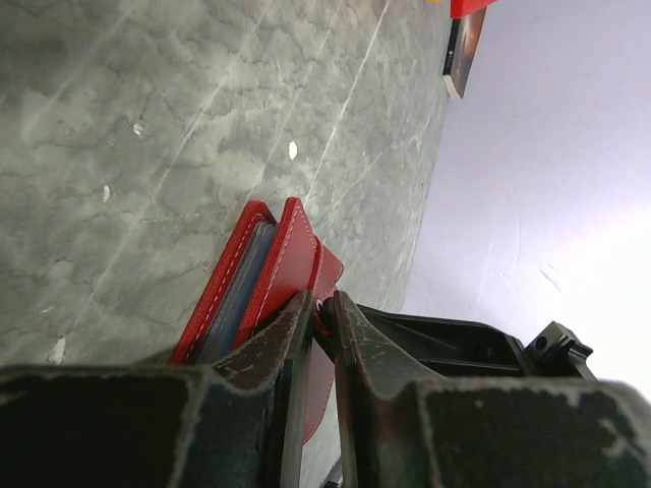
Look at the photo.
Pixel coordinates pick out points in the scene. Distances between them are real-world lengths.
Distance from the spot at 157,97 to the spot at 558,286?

63.0 centimeters.

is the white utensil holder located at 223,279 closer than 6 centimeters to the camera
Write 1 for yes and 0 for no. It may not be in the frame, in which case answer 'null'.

null

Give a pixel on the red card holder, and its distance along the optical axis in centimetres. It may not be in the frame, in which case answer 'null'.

290,266, 13.5 centimeters

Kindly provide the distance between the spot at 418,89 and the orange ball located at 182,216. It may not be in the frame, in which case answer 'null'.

null

